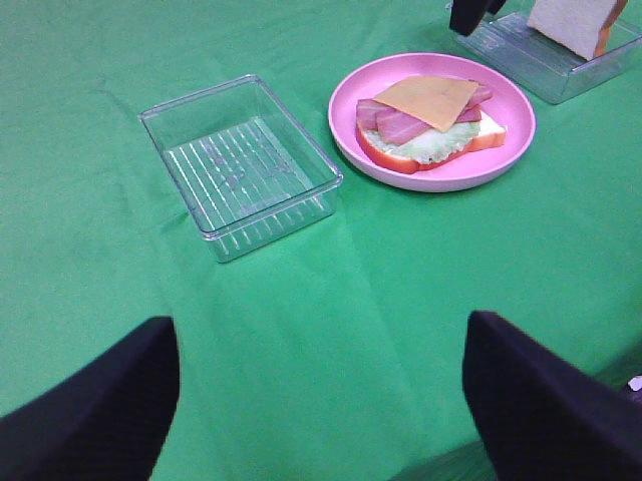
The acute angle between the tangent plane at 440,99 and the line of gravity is 86°.
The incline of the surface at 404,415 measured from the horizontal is 0°.
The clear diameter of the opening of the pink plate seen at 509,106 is 7.7 inches.
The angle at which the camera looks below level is 52°.
